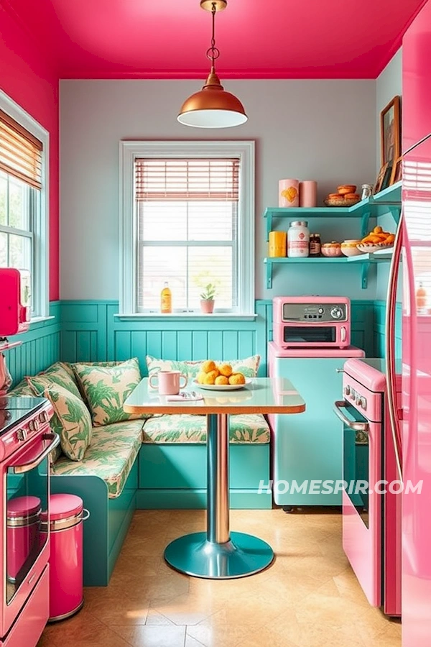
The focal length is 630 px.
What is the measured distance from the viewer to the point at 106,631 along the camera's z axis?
7.95ft

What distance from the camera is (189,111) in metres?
2.86

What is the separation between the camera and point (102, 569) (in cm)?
281

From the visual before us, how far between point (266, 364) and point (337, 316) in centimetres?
72

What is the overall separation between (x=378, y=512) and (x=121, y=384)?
2.04 m

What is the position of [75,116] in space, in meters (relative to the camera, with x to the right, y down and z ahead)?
(-0.97, -1.42, 4.32)

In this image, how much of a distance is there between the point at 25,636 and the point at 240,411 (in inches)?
43.9

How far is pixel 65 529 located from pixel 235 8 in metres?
2.66

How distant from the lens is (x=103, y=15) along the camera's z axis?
11.0ft

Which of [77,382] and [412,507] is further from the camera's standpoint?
[77,382]

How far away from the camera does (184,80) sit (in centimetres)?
431

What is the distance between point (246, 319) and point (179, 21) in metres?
1.92

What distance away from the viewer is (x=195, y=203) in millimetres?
4418

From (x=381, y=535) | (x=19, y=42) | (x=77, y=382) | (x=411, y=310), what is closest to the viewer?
(x=411, y=310)

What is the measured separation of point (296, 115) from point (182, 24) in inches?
46.0

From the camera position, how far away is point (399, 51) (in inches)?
151

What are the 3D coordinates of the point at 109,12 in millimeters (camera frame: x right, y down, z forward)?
(-561, -1644, 3316)

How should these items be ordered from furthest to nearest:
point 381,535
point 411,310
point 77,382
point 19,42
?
1. point 77,382
2. point 19,42
3. point 381,535
4. point 411,310

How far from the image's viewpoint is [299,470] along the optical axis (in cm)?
372

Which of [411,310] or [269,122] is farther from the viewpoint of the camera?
[269,122]

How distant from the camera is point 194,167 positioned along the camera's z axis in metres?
4.38

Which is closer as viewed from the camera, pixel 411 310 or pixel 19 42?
pixel 411 310

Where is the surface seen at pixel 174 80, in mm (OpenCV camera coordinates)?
(-279, -1667, 4309)
